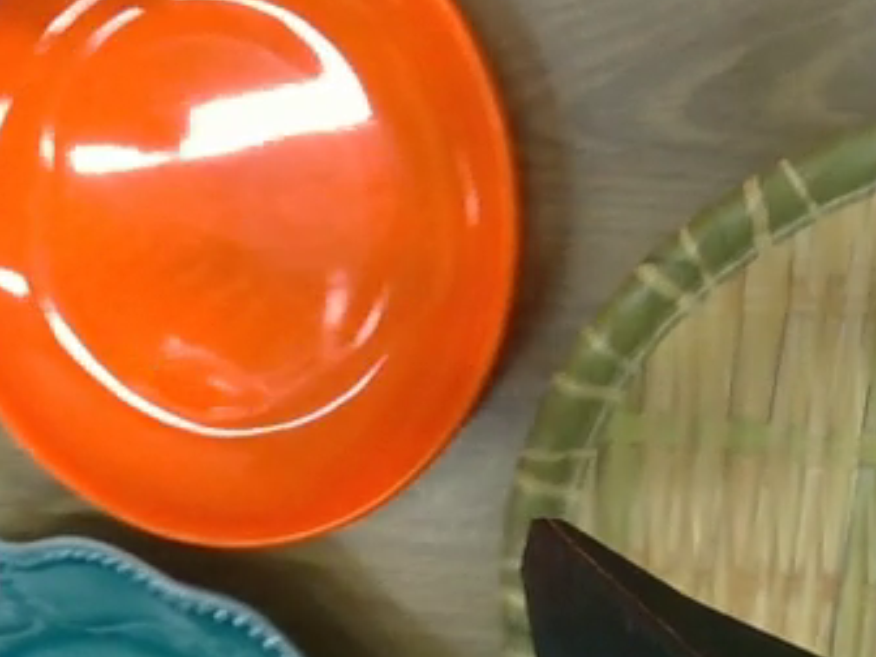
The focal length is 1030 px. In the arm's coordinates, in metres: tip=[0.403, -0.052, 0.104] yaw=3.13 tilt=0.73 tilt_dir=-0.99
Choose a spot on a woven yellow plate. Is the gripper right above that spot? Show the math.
Woven yellow plate: at (838, 413)
Spot straight below the gripper: (424, 410)
Error right in the image ≈ 0.077 m
Error up in the image ≈ 0.008 m
Image right, in the arm's axes = (cos(yaw), sin(yaw)) = (cos(3.13), sin(3.13)) = (-1.000, 0.012)
Image up, in the arm's axes = (-sin(yaw), cos(yaw)) = (-0.012, -1.000)
Move = error right × image right + error up × image up = 0.077 × (-1.000, 0.012) + 0.008 × (-0.012, -1.000) = (-0.077, -0.007) m
Target = tip + move = (0.403, -0.052) + (-0.077, -0.007) = (0.326, -0.059) m
Distance to move = √((-0.077)² + (-0.007)²) = 0.077 m
Lined up (within 0.02 m)? 0.077 ≥ 0.02, so no
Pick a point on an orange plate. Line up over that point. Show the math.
Orange plate: at (217, 178)
Spot straight below the gripper: (424, 410)
Error right in the image ≈ -0.053 m
Error up in the image ≈ 0.046 m
Image right, in the arm's axes = (cos(yaw), sin(yaw)) = (cos(3.13), sin(3.13)) = (-1.000, 0.012)
Image up, in the arm's axes = (-sin(yaw), cos(yaw)) = (-0.012, -1.000)
Move = error right × image right + error up × image up = -0.053 × (-1.000, 0.012) + 0.046 × (-0.012, -1.000) = (0.052, -0.047) m
Target = tip + move = (0.403, -0.052) + (0.052, -0.047) = (0.455, -0.099) m
Distance to move = √(0.052² + (-0.047)²) = 0.070 m
Lined up already (within 0.02 m)? 0.070 ≥ 0.02, so no
